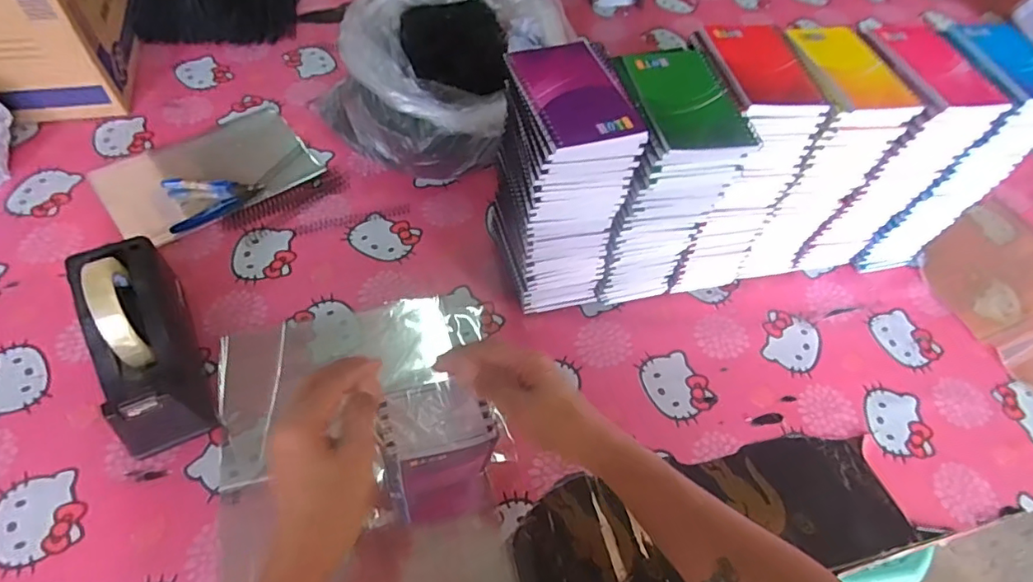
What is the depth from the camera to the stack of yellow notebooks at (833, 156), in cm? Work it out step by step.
Opposite edges: (836, 26), (790, 271)
Actual span across the view ≈ 29.2 cm
Span in the image = √((836 - 790)² + (271 - 26)²) = 249 px
Focal length ≈ 550 px
Distance = focal length × actual span / span in the image = 550 × 29.2 / 249 = 64.5 cm
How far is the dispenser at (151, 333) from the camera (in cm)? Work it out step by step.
Opposite edges: (110, 243), (172, 447)
Actual span across the view ≈ 20.5 cm
Span in the image = √((172 - 110)² + (447 - 243)²) = 213 px
Distance = focal length × actual span / span in the image = 550 × 20.5 / 213 = 52.9 cm
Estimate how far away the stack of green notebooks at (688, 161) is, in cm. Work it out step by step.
Opposite edges: (676, 49), (665, 292)
Actual span across the view ≈ 26.4 cm
Span in the image = √((676 - 665)² + (292 - 49)²) = 243 px
Distance = focal length × actual span / span in the image = 550 × 26.4 / 243 = 59.8 cm
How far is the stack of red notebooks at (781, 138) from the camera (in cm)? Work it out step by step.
Opposite edges: (749, 25), (727, 284)
Actual span across the view ≈ 29.5 cm
Span in the image = √((749 - 727)² + (284 - 25)²) = 260 px
Distance = focal length × actual span / span in the image = 550 × 29.5 / 260 = 62.4 cm
